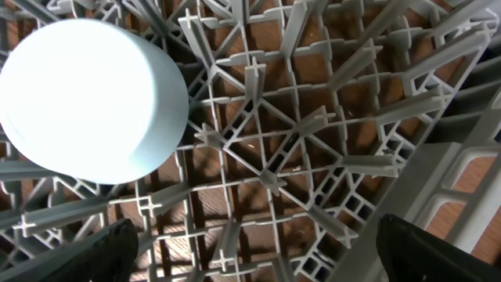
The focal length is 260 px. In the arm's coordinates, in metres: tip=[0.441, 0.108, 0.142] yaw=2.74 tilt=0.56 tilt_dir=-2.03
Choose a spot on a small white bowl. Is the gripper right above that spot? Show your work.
Small white bowl: at (95, 92)
Spot straight below the gripper: (244, 192)
Gap right in the image ≈ -0.093 m
Gap up in the image ≈ 0.067 m
Image right, in the arm's axes = (cos(yaw), sin(yaw)) = (cos(2.74), sin(2.74)) = (-0.920, 0.391)
Image up, in the arm's axes = (-sin(yaw), cos(yaw)) = (-0.391, -0.920)
Move = gap right × image right + gap up × image up = -0.093 × (-0.920, 0.391) + 0.067 × (-0.391, -0.920) = (0.059, -0.098) m
New position = tip + move = (0.441, 0.108) + (0.059, -0.098) = (0.500, 0.010) m
Distance to move = √(0.059² + (-0.098)²) = 0.114 m
Lined up (within 0.02 m)? 0.114 ≥ 0.02, so no
